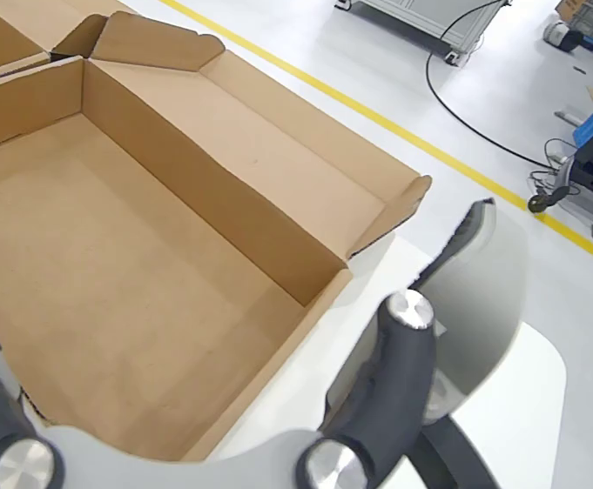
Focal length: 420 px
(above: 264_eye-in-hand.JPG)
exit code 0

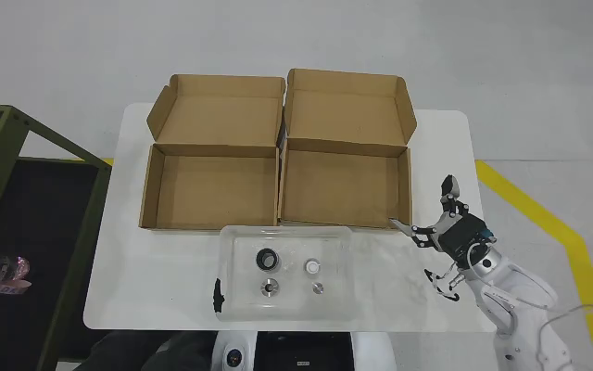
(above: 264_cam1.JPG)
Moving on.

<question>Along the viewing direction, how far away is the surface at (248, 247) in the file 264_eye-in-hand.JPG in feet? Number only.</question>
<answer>1.2</answer>
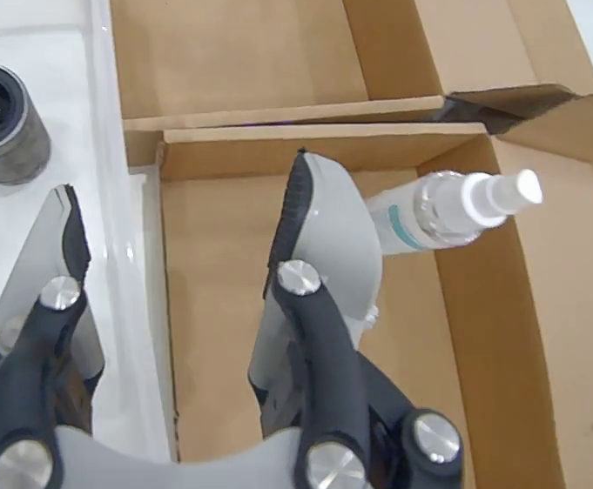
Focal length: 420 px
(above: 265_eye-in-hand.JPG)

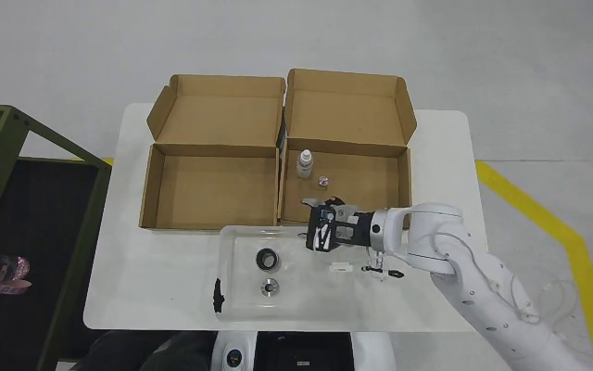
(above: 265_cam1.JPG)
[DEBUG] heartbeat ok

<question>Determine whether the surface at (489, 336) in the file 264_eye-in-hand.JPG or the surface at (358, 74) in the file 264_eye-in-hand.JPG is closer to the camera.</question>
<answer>surface at (489, 336) in the file 264_eye-in-hand.JPG</answer>
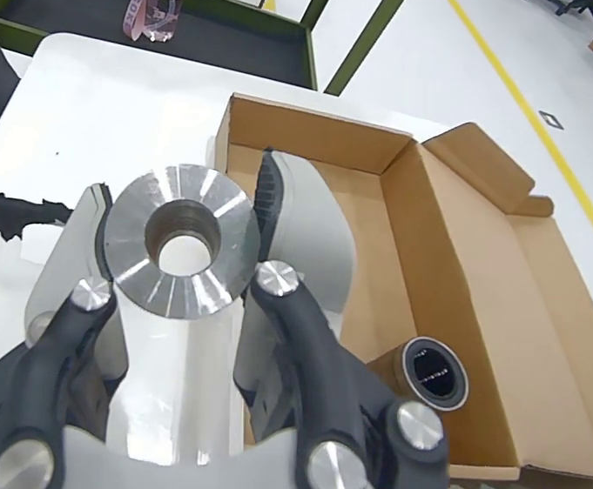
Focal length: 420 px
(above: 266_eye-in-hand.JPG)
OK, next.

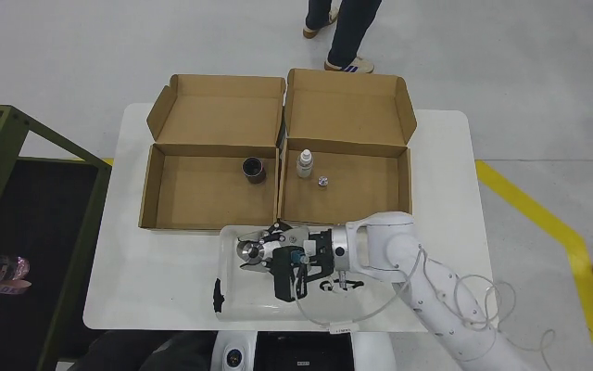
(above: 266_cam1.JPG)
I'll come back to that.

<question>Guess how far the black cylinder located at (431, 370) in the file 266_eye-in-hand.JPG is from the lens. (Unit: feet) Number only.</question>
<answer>1.1</answer>
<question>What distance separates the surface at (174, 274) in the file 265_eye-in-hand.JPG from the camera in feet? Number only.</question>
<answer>0.9</answer>
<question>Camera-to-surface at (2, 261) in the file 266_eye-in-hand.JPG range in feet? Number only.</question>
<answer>0.9</answer>
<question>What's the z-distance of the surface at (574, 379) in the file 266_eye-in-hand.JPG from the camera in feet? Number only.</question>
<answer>1.6</answer>
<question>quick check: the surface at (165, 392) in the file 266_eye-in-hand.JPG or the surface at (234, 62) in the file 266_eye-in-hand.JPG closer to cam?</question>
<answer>surface at (165, 392) in the file 266_eye-in-hand.JPG</answer>
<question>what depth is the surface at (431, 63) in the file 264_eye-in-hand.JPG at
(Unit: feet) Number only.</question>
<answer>8.0</answer>
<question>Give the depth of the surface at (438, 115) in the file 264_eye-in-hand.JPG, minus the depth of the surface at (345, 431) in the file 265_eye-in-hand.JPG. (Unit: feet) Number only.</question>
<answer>6.5</answer>
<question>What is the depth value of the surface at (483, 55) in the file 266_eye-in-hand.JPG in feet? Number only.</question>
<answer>7.9</answer>
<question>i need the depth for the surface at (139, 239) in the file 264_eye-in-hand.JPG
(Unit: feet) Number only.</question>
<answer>1.1</answer>
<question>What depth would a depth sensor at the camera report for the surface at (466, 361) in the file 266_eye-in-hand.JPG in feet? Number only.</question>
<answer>1.2</answer>
